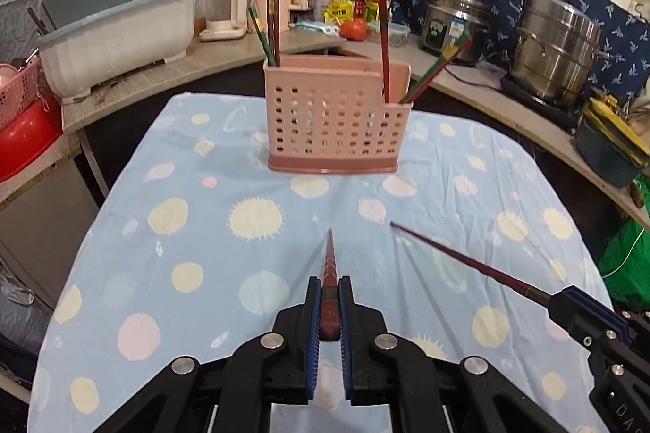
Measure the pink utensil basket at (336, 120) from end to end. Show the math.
Real span ≈ 18.2 cm
Opposite edges: (266, 115), (409, 115)
Span in pixels = 409 − 266 = 143 px
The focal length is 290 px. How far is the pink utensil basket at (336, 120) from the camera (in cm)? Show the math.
Distance = focal length × real span ÷ span in pixels = 290 × 18.2 ÷ 143 = 36.9 cm
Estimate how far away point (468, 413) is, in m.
0.053
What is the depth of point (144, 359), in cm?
19.1
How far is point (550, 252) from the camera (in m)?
0.320
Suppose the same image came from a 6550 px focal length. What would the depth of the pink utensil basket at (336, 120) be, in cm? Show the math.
Distance = focal length × real span ÷ span in pixels = 6550 × 18.2 ÷ 143 = 833.6 cm
